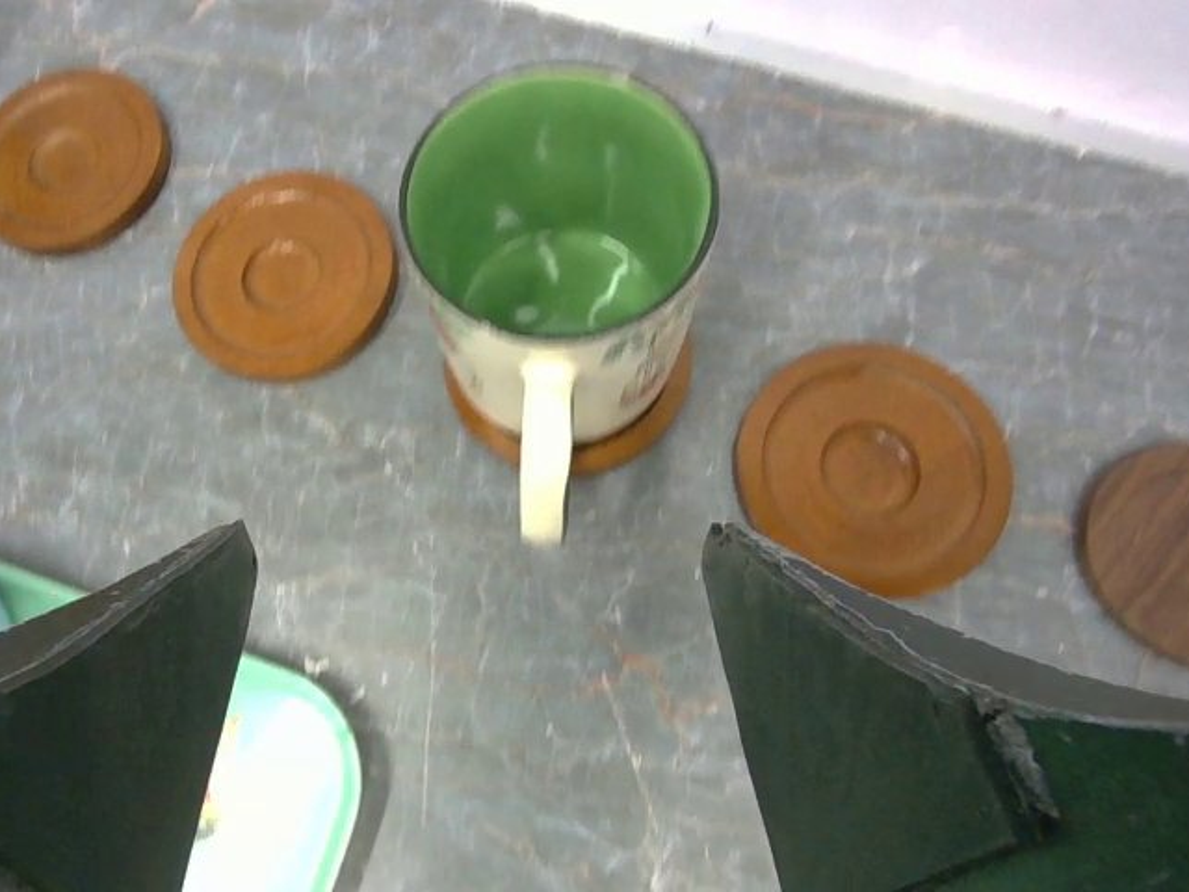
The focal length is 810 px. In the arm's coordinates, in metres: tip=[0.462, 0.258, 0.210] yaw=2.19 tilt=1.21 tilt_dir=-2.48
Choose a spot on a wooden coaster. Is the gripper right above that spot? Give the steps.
Wooden coaster: at (1180, 511)
Going straight down, the gripper lands at: (525, 636)
Gap right in the image ≈ 0.262 m
Gap up in the image ≈ 0.045 m
Image right, in the arm's axes = (cos(yaw), sin(yaw)) = (cos(2.19), sin(2.19)) = (-0.580, 0.814)
Image up, in the arm's axes = (-sin(yaw), cos(yaw)) = (-0.814, -0.580)
Move = gap right × image right + gap up × image up = 0.262 × (-0.580, 0.814) + 0.045 × (-0.814, -0.580) = (-0.189, 0.187) m
Target = tip + move = (0.462, 0.258) + (-0.189, 0.187) = (0.273, 0.445) m
Distance to move = √((-0.189)² + 0.187²) = 0.266 m
Lined up (within 0.02 m)? 0.266 ≥ 0.02, so no
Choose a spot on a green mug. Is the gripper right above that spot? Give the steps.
Green mug: at (556, 184)
Going straight down, the gripper lands at: (525, 636)
Gap right in the image ≈ 0.017 m
Gap up in the image ≈ 0.157 m
Image right, in the arm's axes = (cos(yaw), sin(yaw)) = (cos(2.19), sin(2.19)) = (-0.580, 0.814)
Image up, in the arm's axes = (-sin(yaw), cos(yaw)) = (-0.814, -0.580)
Move = gap right × image right + gap up × image up = 0.017 × (-0.580, 0.814) + 0.157 × (-0.814, -0.580) = (-0.138, -0.077) m
Target = tip + move = (0.462, 0.258) + (-0.138, -0.077) = (0.324, 0.181) m
Distance to move = √((-0.138)² + (-0.077)²) = 0.158 m
Lined up (within 0.02 m)? 0.158 ≥ 0.02, so no
